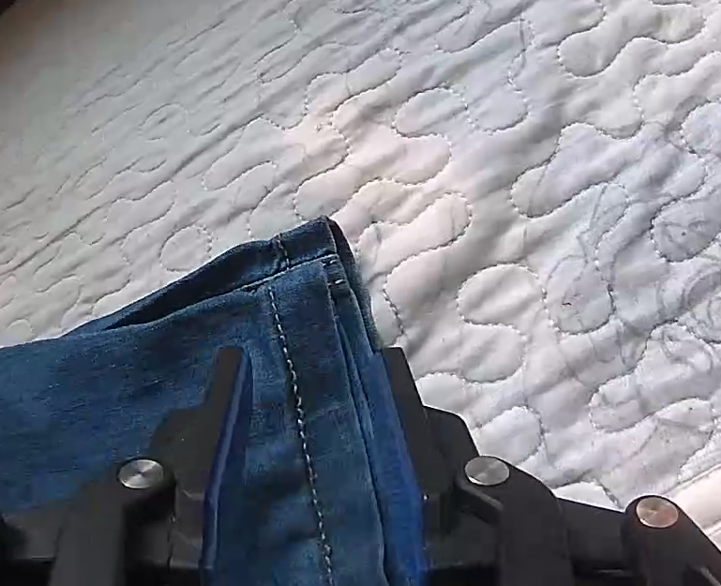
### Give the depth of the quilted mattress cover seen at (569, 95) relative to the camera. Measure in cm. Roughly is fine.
about 16 centimeters

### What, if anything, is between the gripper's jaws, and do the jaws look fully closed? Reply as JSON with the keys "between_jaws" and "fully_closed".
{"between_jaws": "blue denim fabric", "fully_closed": false}

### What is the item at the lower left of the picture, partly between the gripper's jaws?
Folded blue denim clothing

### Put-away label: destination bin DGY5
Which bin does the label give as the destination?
The label gives bin DGY5 as the destination.

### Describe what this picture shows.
A black two-jaw gripper is positioned around the hemmed edge of a folded blue denim garment lying on a white quilted cover.

